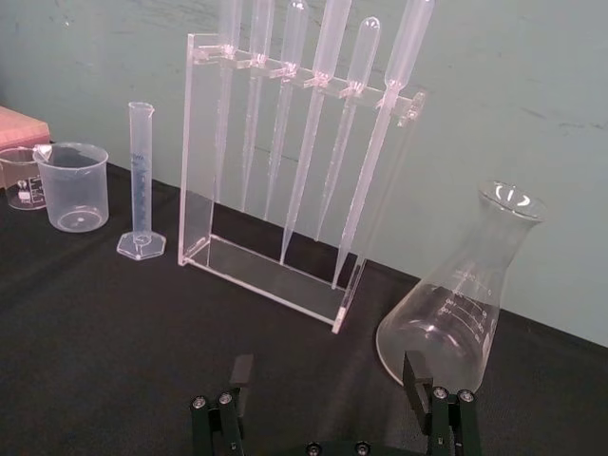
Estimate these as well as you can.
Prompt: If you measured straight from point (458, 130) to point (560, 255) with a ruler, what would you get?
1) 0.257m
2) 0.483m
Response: 1) 0.257m

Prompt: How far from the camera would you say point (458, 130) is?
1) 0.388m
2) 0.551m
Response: 2) 0.551m

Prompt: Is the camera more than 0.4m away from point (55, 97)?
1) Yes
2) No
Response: 1) Yes

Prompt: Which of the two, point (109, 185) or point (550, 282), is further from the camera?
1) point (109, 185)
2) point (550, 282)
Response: 2) point (550, 282)

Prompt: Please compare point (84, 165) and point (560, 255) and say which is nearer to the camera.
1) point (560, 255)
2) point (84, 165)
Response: 2) point (84, 165)

